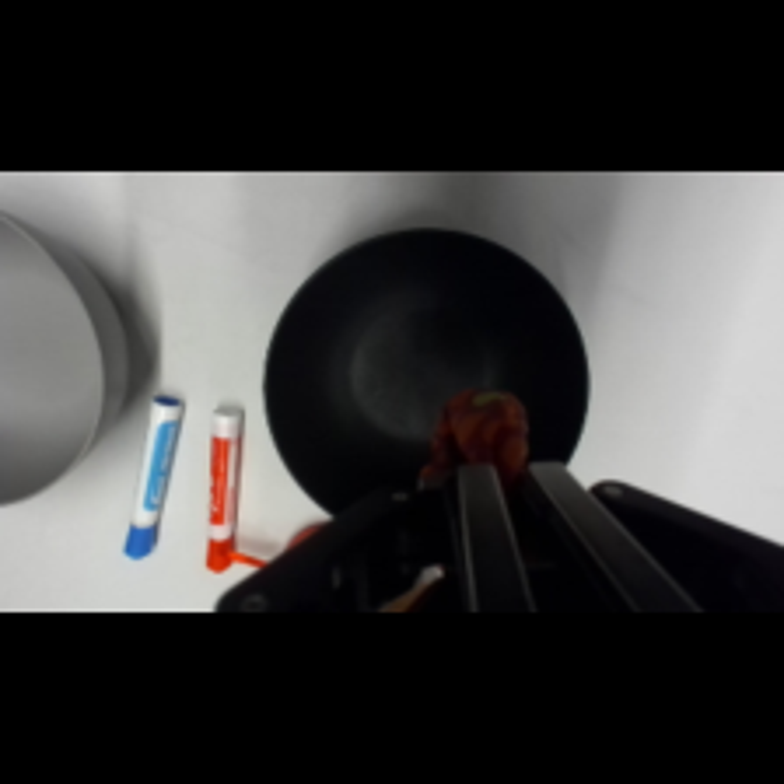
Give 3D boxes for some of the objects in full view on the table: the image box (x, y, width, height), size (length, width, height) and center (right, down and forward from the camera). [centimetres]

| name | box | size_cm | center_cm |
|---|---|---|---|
| blue marker | [126, 396, 60, 164] | [12.4, 2.0, 1.8] | [-16.5, 6.1, 29.7] |
| red marker | [206, 406, 39, 168] | [12.1, 2.0, 1.7] | [-11.6, 7.0, 29.9] |
| black bowl | [266, 231, 322, 283] | [17.3, 14.7, 6.0] | [1.6, -1.5, 25.9] |

